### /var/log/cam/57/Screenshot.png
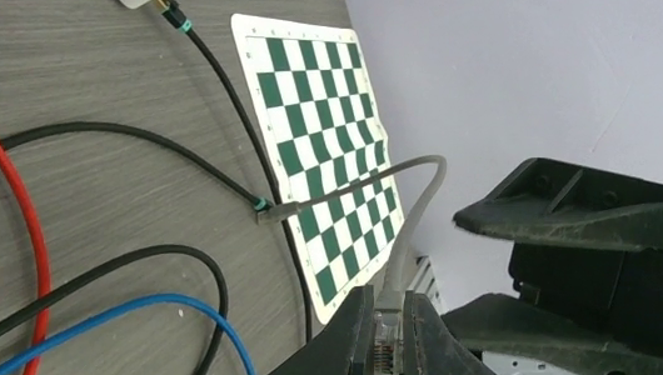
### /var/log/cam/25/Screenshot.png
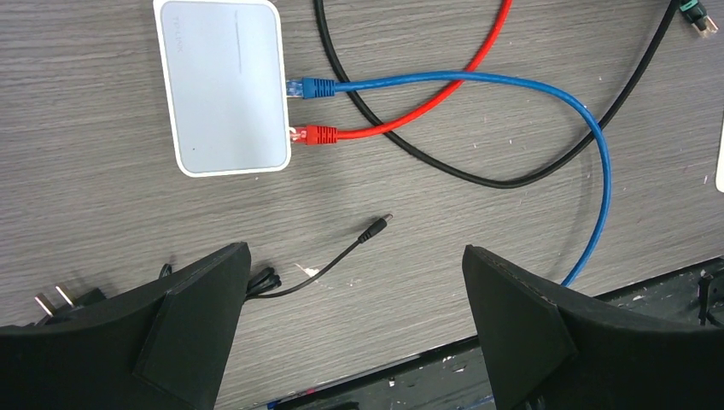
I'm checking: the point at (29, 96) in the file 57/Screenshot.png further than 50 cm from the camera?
nope
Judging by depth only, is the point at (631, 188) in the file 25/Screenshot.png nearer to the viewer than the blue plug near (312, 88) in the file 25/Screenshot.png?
nope
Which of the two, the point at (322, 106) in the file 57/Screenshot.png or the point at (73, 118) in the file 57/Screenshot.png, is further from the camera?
The point at (322, 106) in the file 57/Screenshot.png is further.
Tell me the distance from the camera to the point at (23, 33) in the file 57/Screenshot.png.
35.7 cm, roughly.
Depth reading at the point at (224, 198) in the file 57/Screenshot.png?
Looks like 49.4 cm.
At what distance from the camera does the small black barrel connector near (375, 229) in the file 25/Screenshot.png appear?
Close to 28.0 cm.
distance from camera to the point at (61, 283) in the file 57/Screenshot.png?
That's 34.1 cm.
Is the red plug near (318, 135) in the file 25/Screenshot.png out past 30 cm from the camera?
nope
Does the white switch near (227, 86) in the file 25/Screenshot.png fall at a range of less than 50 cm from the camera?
yep
